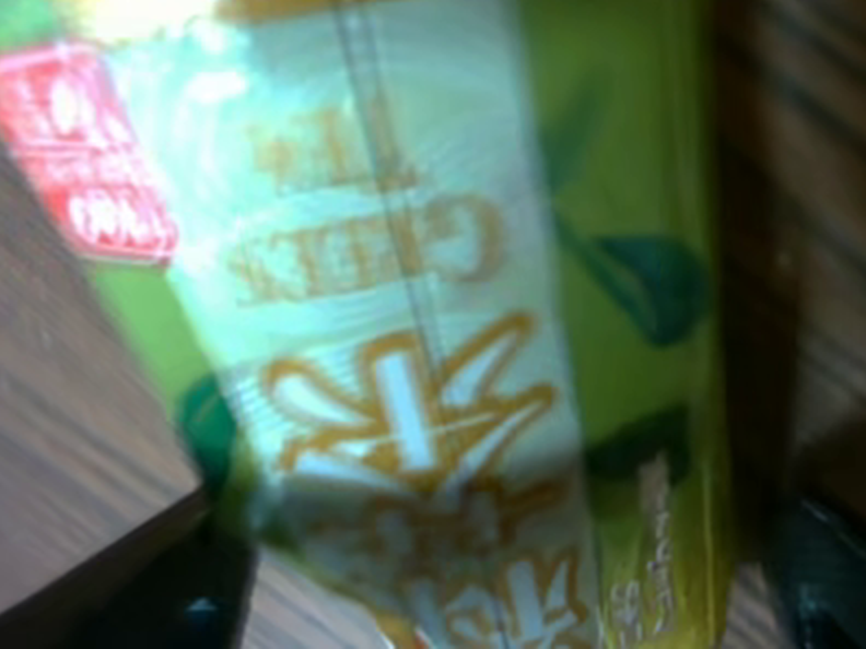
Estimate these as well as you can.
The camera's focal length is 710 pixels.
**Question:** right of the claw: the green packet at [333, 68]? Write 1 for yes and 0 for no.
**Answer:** 0

